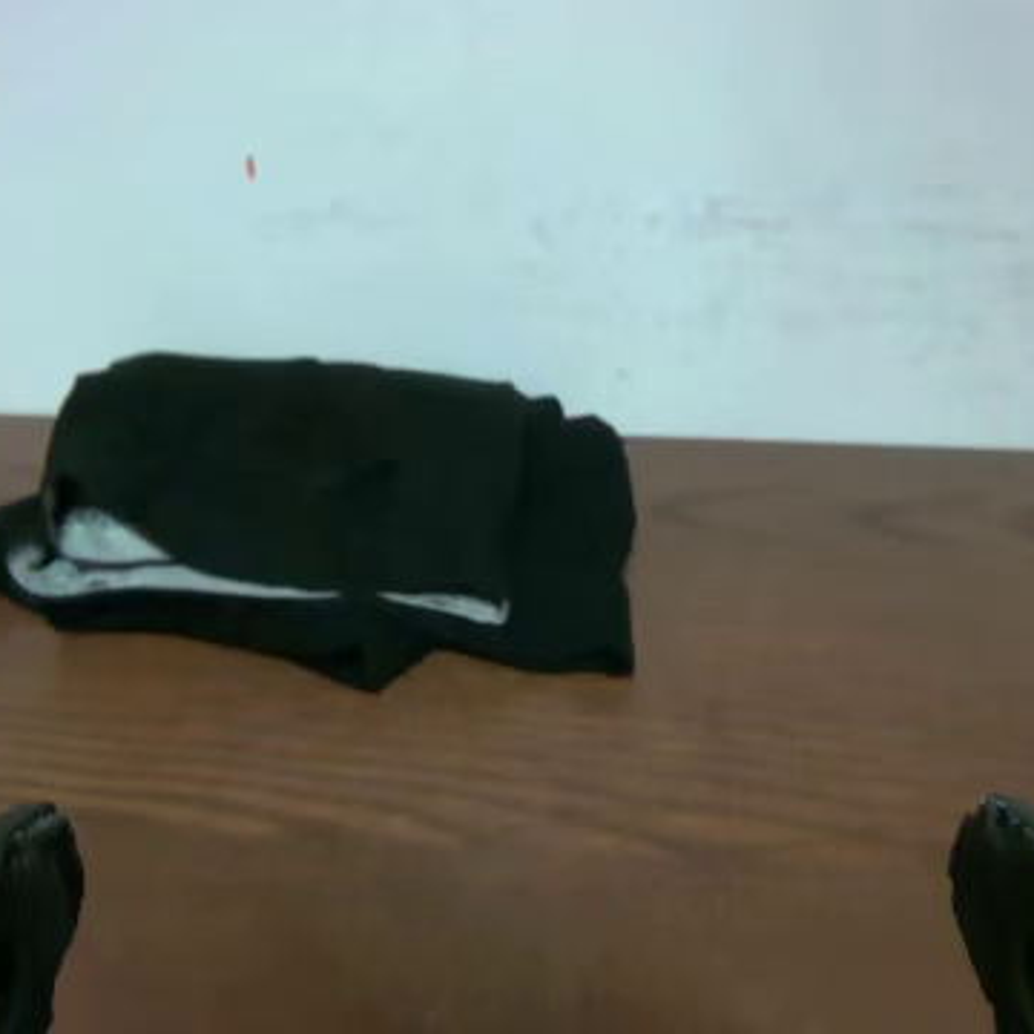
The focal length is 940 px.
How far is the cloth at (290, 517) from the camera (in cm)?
42.4
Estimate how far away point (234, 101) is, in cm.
54.0
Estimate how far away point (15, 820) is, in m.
0.085
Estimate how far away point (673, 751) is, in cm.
36.6
